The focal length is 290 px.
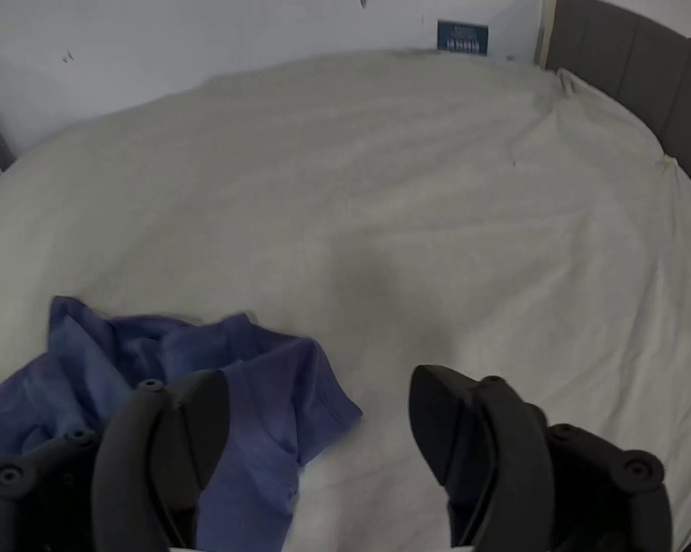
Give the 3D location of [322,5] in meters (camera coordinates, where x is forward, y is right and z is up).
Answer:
(0.531, -0.046, 0.718)

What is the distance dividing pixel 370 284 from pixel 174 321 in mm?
158

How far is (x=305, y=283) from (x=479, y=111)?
0.381m

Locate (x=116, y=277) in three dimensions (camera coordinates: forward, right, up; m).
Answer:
(0.229, -0.230, -0.008)

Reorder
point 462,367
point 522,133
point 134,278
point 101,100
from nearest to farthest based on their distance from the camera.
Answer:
point 462,367 < point 134,278 < point 522,133 < point 101,100

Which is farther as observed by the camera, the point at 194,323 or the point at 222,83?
the point at 222,83

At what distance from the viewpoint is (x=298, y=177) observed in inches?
11.58

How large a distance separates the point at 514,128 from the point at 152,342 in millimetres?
510

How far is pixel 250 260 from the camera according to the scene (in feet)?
0.774

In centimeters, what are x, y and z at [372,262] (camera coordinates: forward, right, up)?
(23.1, 2.2, 1.1)

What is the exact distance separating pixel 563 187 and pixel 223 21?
872mm

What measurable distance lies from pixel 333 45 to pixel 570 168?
2.291ft

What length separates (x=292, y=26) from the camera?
571 mm

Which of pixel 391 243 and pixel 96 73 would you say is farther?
pixel 96 73

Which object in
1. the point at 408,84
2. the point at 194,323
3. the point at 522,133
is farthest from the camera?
the point at 408,84

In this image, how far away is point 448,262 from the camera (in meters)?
0.228

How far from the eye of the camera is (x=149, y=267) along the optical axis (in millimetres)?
235

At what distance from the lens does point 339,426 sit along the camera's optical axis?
0.161m

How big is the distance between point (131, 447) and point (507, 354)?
0.711 ft

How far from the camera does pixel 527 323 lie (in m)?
0.195

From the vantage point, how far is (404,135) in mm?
330

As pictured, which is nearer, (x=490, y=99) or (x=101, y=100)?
(x=490, y=99)

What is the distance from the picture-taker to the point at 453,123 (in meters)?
0.346
